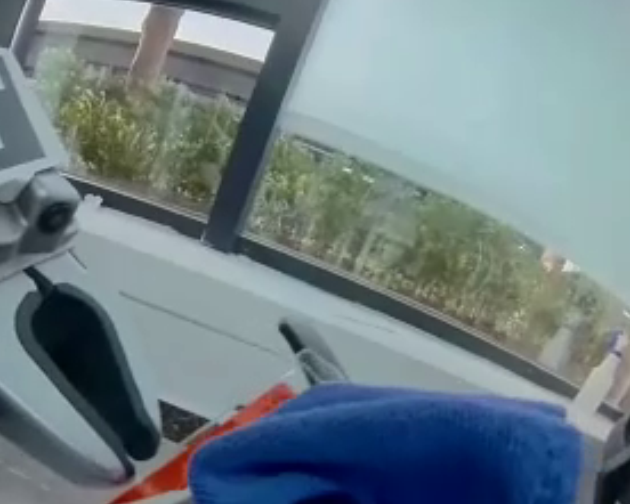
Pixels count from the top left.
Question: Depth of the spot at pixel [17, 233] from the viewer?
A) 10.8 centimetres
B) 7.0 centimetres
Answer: A

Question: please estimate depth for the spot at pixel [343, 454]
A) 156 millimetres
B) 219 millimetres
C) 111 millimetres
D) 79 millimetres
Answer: D

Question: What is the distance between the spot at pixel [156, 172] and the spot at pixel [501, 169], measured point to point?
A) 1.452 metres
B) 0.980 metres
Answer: B

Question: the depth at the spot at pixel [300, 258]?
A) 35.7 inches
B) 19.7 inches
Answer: A

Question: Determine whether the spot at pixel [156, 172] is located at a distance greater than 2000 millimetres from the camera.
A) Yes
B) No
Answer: B

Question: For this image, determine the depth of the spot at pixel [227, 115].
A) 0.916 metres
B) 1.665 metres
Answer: A

